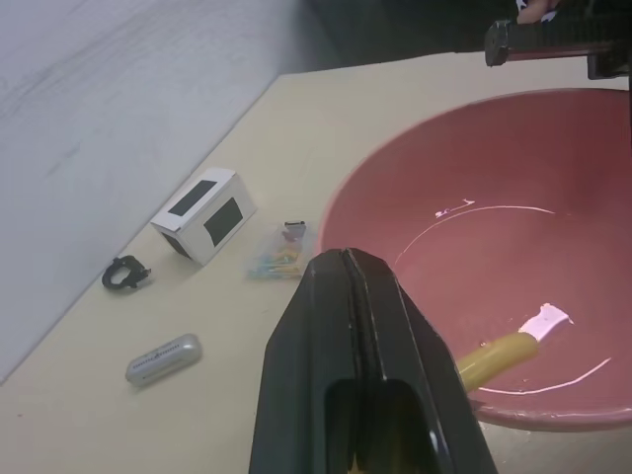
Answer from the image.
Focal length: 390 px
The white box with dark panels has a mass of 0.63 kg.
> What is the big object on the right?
A pink bowl
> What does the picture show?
A dark gripper reaches toward a yellowish object at a large pink bowl, with a few small items on the pale table to the left.
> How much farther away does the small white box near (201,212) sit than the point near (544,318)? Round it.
around 31 centimetres
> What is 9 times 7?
63
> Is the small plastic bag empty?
No, the bag has something in it.
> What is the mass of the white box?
The white box has a mass of 0.63 kg.
